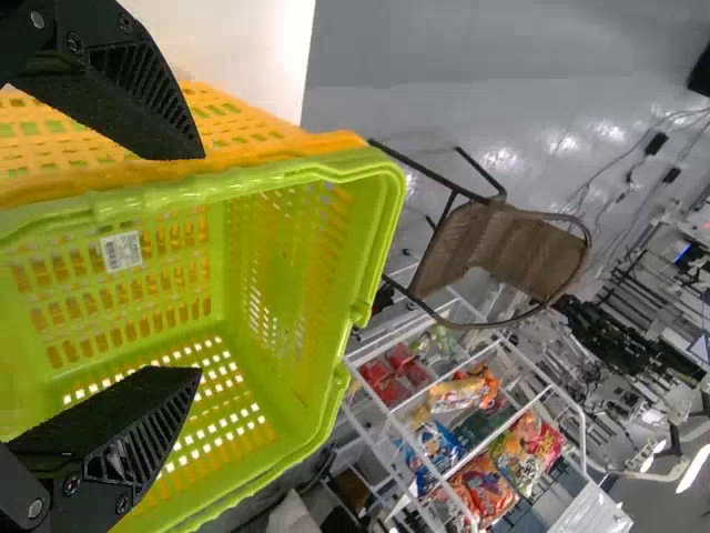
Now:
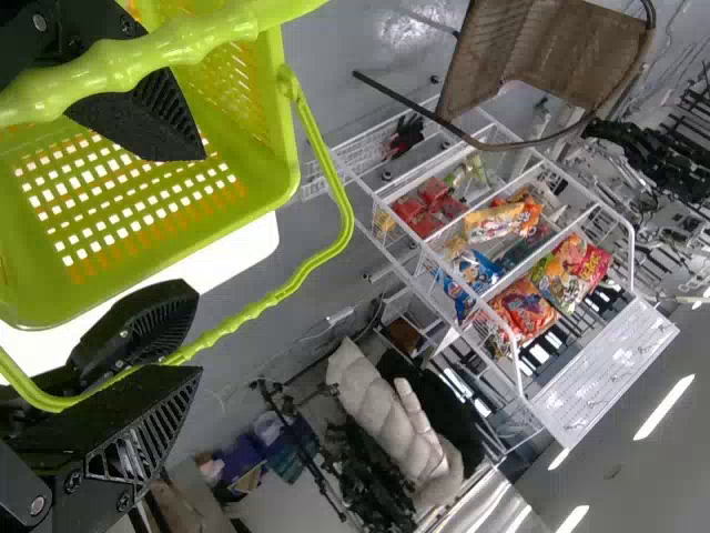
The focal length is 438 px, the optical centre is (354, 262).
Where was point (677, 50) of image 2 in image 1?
[605, 237]
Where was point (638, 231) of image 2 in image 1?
[585, 400]
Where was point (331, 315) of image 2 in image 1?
hidden
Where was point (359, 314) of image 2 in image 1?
[309, 465]
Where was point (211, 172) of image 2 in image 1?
[244, 413]
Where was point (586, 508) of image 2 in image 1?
out of view
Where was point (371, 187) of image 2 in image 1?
hidden
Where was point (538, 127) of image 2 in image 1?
[493, 293]
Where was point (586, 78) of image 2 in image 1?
[538, 275]
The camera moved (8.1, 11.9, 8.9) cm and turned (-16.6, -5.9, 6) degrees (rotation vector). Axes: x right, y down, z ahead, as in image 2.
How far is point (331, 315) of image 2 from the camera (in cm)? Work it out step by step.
Same point in image 1: hidden, so can't triangulate
Estimated depth ≈ 329.0 cm
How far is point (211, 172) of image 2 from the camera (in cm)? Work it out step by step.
Same point in image 1: (244, 413)
Lens distortion: small
Corrected for the turn = (244, 413) rotated by (16.6, 5.9, -6) degrees = (305, 287)
Disparity in y = 287 - 172 = 115 px
Pixels from centre = 287 - 262 = 25 px
Depth = (focal length × move down - pixels from centre × move ahead) / disparity = (438 × 11.9 - 25 × 8.9) / 115 = (5212.2 - 222.5) / 115 = 4989.7 / 115 = 43.4 cm
